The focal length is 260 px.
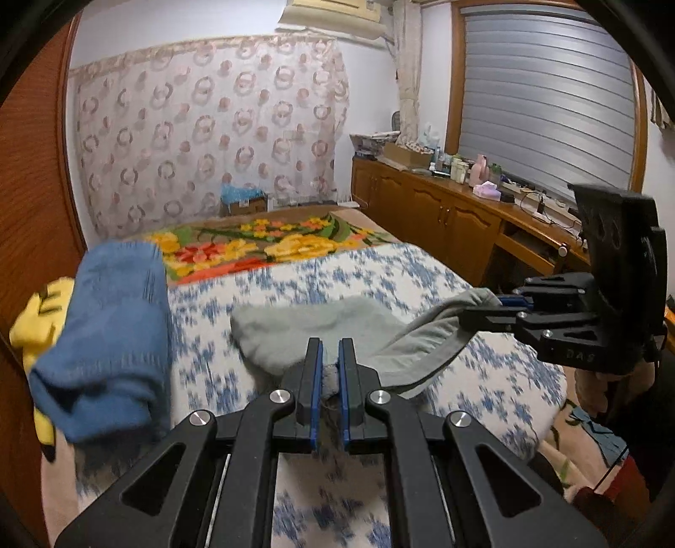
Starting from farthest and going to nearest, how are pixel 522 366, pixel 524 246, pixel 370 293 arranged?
1. pixel 524 246
2. pixel 370 293
3. pixel 522 366

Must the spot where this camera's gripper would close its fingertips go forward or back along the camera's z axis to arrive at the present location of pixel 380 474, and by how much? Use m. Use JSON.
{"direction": "forward", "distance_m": 0.063}

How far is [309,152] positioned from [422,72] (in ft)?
3.99

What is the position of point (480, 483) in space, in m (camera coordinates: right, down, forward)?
(0.034, 0.046, 0.039)

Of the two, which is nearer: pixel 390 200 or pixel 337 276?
pixel 337 276

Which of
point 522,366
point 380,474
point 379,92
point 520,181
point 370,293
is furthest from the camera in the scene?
point 379,92

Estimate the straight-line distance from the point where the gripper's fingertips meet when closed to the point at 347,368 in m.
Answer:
0.04

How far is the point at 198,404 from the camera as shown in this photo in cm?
23.7

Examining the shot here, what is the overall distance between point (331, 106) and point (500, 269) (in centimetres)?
174.9

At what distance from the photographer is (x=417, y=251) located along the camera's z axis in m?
0.56

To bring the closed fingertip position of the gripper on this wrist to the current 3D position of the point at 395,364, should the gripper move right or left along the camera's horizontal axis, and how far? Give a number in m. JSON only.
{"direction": "right", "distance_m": 0.038}

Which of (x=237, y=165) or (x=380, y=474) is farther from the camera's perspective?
(x=237, y=165)

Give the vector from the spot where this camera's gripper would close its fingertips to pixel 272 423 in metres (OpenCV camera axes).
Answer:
(-0.016, 0.005, -0.066)

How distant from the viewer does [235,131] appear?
1612 mm

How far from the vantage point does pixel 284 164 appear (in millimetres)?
1904

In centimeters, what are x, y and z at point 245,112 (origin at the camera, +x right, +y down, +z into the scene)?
(-63.6, -126.6, 155.9)

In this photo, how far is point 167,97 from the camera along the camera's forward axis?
1.22 m

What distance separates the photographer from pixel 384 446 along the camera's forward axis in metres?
0.06

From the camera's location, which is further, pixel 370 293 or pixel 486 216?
pixel 486 216

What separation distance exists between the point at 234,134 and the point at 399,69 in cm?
144.4

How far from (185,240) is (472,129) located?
78.52 inches

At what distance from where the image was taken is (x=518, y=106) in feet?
3.50

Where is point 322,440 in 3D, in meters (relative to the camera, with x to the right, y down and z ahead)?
(-0.009, 0.152, 0.220)

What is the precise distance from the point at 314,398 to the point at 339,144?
228.6 centimetres

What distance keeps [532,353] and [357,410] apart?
0.41 metres

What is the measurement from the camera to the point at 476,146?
4.922 ft

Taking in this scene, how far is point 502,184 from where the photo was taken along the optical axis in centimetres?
135.9
